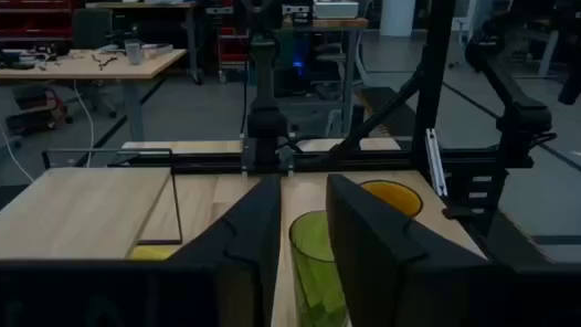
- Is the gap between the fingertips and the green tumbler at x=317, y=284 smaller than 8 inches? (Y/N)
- N
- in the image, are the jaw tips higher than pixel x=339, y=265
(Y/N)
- Y
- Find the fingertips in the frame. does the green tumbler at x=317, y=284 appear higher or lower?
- lower
